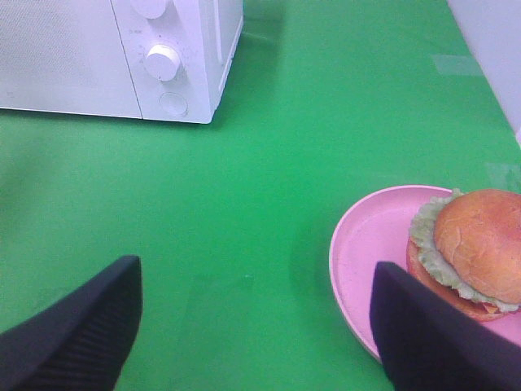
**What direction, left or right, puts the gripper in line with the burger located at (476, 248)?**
Right

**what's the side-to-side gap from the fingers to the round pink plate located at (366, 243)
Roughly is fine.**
Right: 0.11 meters

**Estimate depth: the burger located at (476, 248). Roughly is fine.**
0.33 meters

